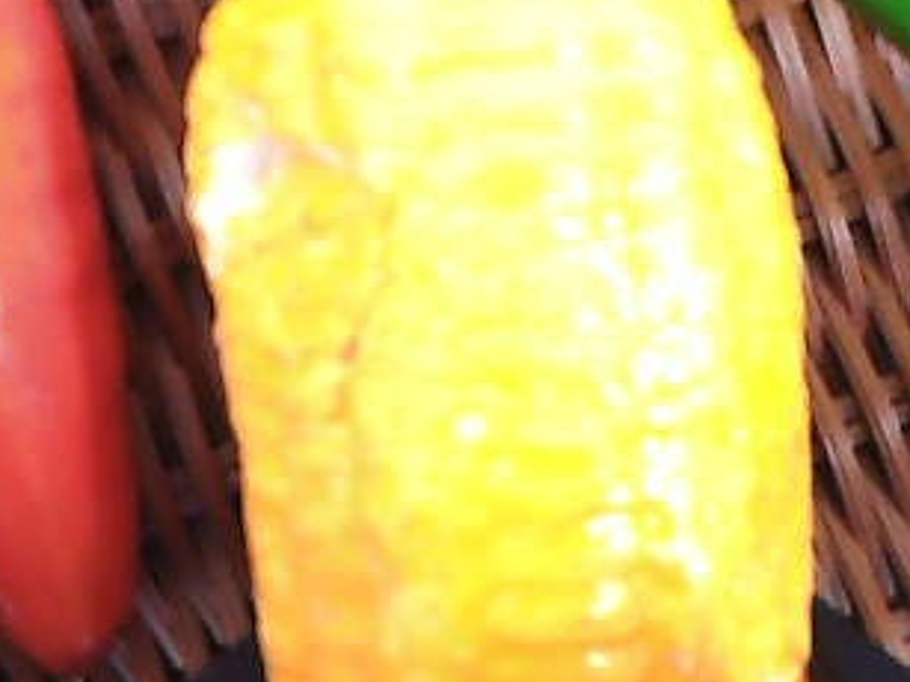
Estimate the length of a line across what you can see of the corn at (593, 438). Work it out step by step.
Real span ~ 3.9 cm
Edge pixels: (240, 466), (808, 421)
Span in the image = sqrt((808 - 240)**2 + (466 - 421)**2) = 570 px
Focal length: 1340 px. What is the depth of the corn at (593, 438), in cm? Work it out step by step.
Depth = focal length * real span / span in the image = 1340 * 3.9 / 570 = 9.2 cm
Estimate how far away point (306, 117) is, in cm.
8.6
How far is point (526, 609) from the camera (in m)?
0.085
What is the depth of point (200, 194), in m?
0.091
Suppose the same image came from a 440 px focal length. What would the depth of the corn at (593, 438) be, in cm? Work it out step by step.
Depth = focal length * real span / span in the image = 440 * 3.9 / 570 = 3.0 cm
